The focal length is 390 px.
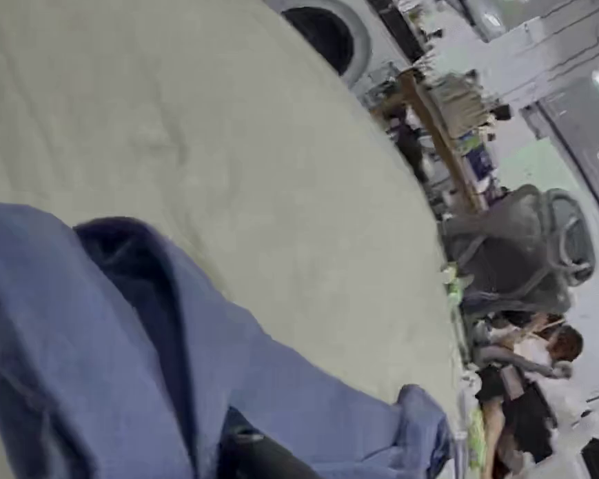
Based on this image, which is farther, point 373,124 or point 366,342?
point 373,124

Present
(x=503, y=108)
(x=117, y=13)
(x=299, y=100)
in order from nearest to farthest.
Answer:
(x=117, y=13) → (x=299, y=100) → (x=503, y=108)

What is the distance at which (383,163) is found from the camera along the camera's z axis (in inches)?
41.49

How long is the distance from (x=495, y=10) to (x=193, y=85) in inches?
350.31

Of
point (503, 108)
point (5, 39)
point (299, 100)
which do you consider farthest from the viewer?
point (503, 108)

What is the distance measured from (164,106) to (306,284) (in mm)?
230

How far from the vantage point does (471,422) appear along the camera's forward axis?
89.1 centimetres

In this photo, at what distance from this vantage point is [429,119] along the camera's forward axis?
1582mm

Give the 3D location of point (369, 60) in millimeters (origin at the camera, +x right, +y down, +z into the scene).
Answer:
(294, -657, 1386)

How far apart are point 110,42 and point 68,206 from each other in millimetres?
179

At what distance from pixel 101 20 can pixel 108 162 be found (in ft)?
0.528

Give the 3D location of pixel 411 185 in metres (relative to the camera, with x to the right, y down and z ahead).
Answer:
(0.385, -0.177, 1.319)

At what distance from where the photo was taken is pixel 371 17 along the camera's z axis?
4.059 feet

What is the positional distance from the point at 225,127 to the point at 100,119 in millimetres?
163

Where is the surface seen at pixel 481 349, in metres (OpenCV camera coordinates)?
(1.081, 0.613, 2.119)

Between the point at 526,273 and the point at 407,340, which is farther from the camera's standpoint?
the point at 526,273

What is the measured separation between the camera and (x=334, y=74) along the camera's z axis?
1.057m

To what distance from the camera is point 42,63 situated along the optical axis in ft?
0.708

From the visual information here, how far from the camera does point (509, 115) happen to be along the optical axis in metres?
4.151

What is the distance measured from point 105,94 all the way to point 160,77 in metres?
0.085

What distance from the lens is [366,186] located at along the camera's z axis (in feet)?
2.572

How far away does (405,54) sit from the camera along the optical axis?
137.8 centimetres

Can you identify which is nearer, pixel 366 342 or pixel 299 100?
pixel 366 342
